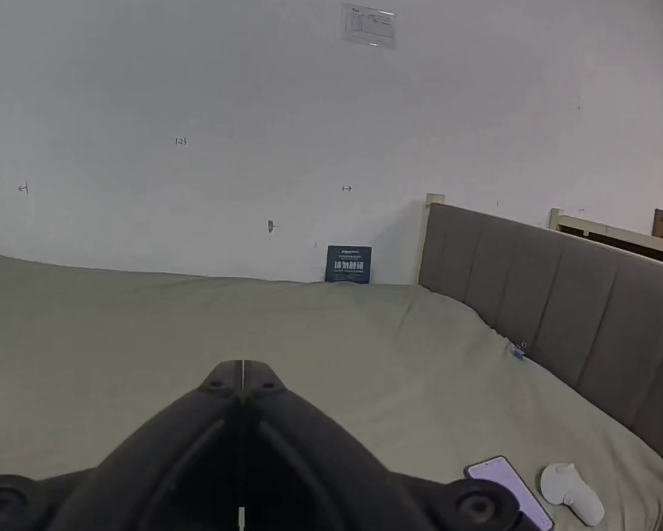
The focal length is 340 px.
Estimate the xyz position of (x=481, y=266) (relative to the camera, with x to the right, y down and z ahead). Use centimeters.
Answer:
(43.7, 1.4, 95.9)

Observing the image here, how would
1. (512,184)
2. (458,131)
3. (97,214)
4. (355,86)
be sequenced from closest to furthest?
(97,214) < (355,86) < (458,131) < (512,184)

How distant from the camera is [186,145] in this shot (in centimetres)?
104.4

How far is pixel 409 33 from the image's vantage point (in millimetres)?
1149

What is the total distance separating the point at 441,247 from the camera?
117.4 cm

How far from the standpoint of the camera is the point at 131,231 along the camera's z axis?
1.07m

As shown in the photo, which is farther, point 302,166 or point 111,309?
point 302,166

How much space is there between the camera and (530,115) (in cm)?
140.9

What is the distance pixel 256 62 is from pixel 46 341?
1.07 meters

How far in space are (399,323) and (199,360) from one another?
0.53m

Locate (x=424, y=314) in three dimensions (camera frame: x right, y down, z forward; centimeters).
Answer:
(27.0, 14.3, 98.1)

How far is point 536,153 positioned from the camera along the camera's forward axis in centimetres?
147.1

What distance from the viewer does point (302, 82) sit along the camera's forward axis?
3.594 feet

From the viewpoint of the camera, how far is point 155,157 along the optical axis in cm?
102.4

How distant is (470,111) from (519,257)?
806 mm

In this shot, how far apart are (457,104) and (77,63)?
59.23 inches

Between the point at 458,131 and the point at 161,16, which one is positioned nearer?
the point at 161,16

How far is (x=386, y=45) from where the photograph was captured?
1138mm

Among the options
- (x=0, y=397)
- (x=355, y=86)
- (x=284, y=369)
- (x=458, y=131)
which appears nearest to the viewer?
(x=0, y=397)

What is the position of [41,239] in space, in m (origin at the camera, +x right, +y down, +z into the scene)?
(-1.079, -0.064, 0.971)

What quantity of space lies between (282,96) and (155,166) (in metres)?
0.51

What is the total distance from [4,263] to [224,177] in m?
0.88

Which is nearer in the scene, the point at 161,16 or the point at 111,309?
the point at 111,309
